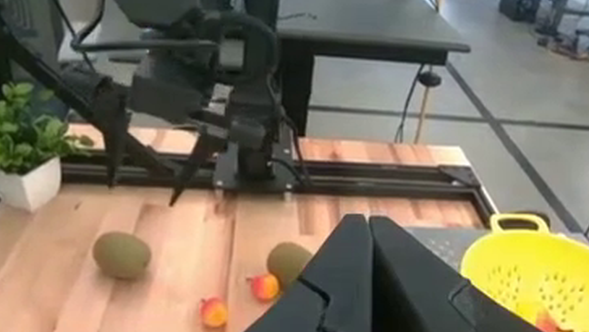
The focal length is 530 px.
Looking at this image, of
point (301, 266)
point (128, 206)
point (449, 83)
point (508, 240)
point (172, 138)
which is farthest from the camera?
point (449, 83)

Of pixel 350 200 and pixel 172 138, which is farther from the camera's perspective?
pixel 172 138

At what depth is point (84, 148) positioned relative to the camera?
865mm

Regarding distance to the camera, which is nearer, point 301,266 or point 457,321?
point 457,321

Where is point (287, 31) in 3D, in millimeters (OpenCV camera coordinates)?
(-14, -284, 1109)

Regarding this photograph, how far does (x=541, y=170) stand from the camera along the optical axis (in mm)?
2732

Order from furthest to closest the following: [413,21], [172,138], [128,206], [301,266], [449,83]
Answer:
[449,83], [413,21], [172,138], [128,206], [301,266]

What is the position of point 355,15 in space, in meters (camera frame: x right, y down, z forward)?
(0.148, -0.365, 1.258)

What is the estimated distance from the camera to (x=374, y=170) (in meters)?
0.916

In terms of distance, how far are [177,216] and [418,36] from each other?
27.52 inches

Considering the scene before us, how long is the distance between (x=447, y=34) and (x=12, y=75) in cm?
89.7

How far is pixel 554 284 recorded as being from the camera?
44.5cm

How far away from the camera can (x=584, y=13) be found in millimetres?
4467

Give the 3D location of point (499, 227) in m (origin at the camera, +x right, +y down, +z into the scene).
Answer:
(0.181, 0.054, 0.458)

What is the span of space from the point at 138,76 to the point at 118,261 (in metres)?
0.295

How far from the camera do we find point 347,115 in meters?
3.116

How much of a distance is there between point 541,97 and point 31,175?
3.576 meters

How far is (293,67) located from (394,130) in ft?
6.367

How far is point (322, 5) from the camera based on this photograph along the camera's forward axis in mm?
1296

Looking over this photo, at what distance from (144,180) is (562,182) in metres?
2.437

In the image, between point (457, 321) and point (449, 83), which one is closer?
point (457, 321)

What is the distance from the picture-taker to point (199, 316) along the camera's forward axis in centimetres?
63.0

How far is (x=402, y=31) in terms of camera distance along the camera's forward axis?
1183 millimetres
